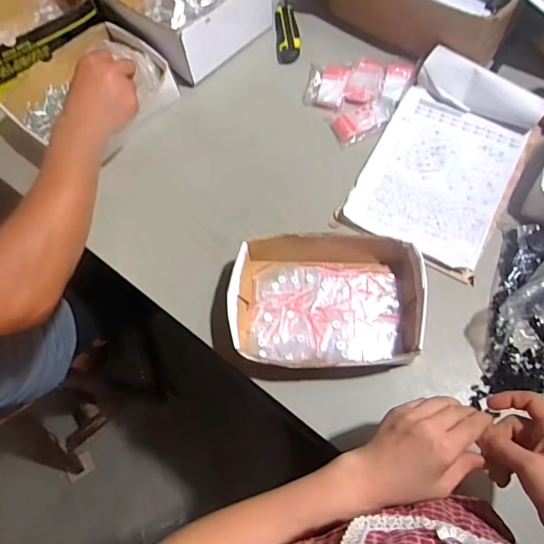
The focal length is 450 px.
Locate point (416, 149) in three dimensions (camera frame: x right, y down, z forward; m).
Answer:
(0.234, -0.198, 0.717)

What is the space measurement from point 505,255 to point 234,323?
40.2cm

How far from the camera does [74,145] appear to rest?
58.9cm

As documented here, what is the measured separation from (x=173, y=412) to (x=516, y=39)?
1.27m

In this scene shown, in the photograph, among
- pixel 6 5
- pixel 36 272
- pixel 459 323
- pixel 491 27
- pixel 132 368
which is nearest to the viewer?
pixel 36 272

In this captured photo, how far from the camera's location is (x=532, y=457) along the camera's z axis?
0.39 meters

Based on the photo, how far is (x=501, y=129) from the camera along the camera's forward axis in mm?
713

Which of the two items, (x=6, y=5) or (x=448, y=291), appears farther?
(x=6, y=5)

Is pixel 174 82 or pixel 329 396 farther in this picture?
pixel 174 82

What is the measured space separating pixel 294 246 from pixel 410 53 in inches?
17.53

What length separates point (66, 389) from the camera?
53.50 inches

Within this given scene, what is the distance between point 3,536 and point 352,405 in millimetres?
1340

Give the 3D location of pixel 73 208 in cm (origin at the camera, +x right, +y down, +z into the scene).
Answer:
(-24.3, -7.7, 57.7)

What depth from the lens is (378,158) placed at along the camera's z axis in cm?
71.4

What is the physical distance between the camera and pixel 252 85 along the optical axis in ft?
2.60

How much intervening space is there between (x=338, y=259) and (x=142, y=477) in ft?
3.29

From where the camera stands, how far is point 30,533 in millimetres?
1378

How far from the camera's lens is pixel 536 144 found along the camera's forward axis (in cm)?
71.9

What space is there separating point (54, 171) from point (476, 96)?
643 mm

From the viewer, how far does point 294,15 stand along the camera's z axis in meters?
0.85

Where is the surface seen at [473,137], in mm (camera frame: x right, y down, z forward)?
(329, -219, 715)

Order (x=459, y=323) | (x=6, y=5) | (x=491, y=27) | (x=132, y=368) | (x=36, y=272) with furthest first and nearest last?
(x=132, y=368) → (x=6, y=5) → (x=491, y=27) → (x=459, y=323) → (x=36, y=272)

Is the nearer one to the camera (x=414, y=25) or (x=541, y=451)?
(x=541, y=451)
